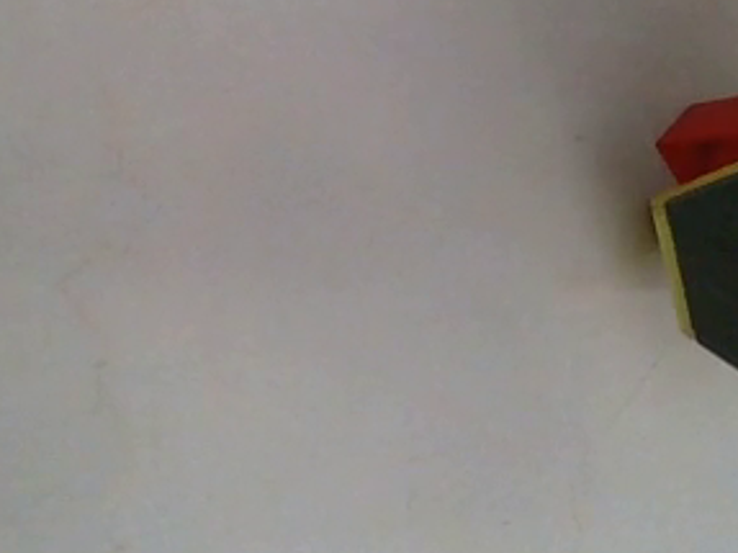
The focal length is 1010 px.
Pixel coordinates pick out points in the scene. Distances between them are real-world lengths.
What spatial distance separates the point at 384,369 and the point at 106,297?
66 millimetres

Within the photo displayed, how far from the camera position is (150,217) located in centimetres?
20.7

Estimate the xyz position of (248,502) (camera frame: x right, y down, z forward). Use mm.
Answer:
(-25, 46, 218)

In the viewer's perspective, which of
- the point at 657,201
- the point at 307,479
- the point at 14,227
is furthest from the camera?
the point at 657,201

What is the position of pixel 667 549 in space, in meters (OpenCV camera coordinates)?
(0.077, 0.070, 0.273)

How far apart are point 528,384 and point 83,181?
0.118 metres

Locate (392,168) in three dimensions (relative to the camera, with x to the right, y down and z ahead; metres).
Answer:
(0.005, -0.025, 0.234)

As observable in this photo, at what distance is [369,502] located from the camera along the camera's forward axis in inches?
9.10

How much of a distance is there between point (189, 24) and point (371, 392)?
90mm

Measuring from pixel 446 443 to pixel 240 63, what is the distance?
99 millimetres

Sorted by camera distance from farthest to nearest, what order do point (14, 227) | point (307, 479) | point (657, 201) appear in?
point (657, 201), point (307, 479), point (14, 227)

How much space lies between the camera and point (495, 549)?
247mm

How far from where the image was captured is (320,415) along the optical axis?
22.5 cm

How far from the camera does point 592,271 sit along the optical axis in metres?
0.262

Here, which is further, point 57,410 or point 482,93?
point 482,93

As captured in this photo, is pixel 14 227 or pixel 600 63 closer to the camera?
pixel 14 227

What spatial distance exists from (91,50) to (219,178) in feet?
0.123

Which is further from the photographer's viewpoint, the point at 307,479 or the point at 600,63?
the point at 600,63

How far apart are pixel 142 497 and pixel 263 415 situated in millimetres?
30

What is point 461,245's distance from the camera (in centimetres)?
24.3

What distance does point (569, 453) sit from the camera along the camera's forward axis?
258 millimetres

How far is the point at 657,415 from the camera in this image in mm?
272

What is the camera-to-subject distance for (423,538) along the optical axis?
238 mm
